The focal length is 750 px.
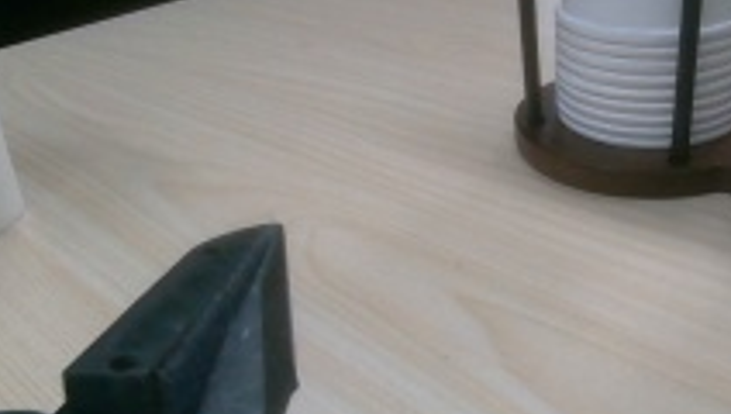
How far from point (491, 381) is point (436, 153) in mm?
140

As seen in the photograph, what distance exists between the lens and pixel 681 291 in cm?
21.6

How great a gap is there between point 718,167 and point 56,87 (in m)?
0.367

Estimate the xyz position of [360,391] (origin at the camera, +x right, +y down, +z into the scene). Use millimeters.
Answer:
(-1, 50, 206)

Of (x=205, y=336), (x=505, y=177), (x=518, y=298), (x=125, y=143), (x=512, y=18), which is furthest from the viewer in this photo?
(x=512, y=18)

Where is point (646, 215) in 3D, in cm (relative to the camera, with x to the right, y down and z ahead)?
(9.9, 0.3, 25.3)

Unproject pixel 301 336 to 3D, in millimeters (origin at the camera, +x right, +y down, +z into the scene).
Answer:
(-18, 39, 231)

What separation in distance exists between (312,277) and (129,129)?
17.7 cm

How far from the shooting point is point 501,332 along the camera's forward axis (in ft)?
0.706

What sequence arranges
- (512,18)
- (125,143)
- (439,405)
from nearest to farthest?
(439,405), (125,143), (512,18)

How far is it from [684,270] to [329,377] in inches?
4.47

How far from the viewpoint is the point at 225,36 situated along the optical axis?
1.673ft

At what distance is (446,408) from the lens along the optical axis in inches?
7.63

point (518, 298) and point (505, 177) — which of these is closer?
point (518, 298)

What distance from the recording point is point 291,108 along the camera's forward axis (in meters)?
0.387

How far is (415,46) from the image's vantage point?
0.446 metres

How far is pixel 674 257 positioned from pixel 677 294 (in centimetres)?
2.1

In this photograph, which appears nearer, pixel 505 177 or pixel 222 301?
pixel 222 301

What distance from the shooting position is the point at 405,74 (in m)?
0.407

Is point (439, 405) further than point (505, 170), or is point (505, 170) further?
point (505, 170)

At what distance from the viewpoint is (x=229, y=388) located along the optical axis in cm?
7.9

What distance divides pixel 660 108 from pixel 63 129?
292 millimetres

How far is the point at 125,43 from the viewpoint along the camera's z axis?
51.9 centimetres
